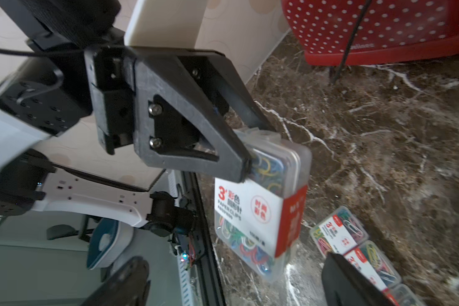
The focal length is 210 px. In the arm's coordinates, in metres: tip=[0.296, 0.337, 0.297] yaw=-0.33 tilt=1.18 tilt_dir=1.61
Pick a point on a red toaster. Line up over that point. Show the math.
Red toaster: pixel (426, 15)
Going straight down, the gripper lands at: (264, 269)
Gap right in the image ≈ 0.165 m
Gap up in the image ≈ 0.278 m
Image right, in the arm's axes = (cos(yaw), sin(yaw)) = (cos(-0.33), sin(-0.33)) = (0.946, -0.324)
Image up, in the arm's axes = (-sin(yaw), cos(yaw)) = (0.324, 0.946)
Move = gap right × image right + gap up × image up = 0.165 × (0.946, -0.324) + 0.278 × (0.324, 0.946) = (0.246, 0.210) m
Goal = tip + move = (0.296, 0.337) + (0.246, 0.210) = (0.542, 0.547) m
Length of the move = √(0.246² + 0.210²) = 0.323 m
Lined up before the move (within 0.02 m)? 0.323 ≥ 0.02, so no
